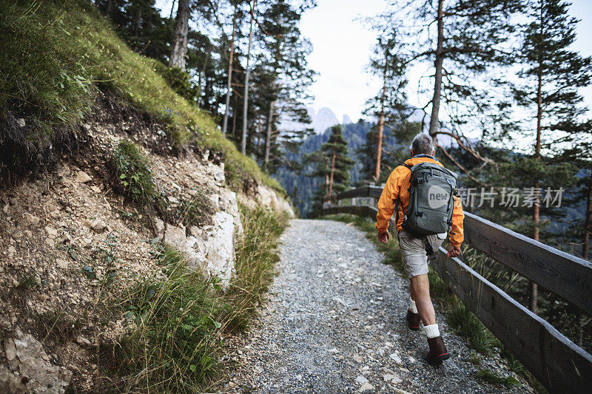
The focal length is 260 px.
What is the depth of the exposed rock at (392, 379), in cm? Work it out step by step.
Edge pixels: (383, 375), (402, 381)
Actual span ≈ 18.4 cm
Span in pixels = sqrt((402 - 383)^2 + (381 - 375)^2) = 20 px
Depth = focal length * actual span / span in pixels = 260 * 18.4 / 20 = 239.2 cm
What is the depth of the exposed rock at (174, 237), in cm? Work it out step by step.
Edge pixels: (166, 223), (181, 251)
Actual span ≈ 37.2 cm
Span in pixels = sqrt((181 - 166)^2 + (251 - 223)^2) = 32 px
Depth = focal length * actual span / span in pixels = 260 * 37.2 / 32 = 302.2 cm
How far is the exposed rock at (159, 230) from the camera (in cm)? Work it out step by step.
Edge pixels: (159, 218), (161, 240)
Actual span ≈ 25.2 cm
Span in pixels = sqrt((161 - 159)^2 + (240 - 218)^2) = 22 px
Depth = focal length * actual span / span in pixels = 260 * 25.2 / 22 = 297.8 cm
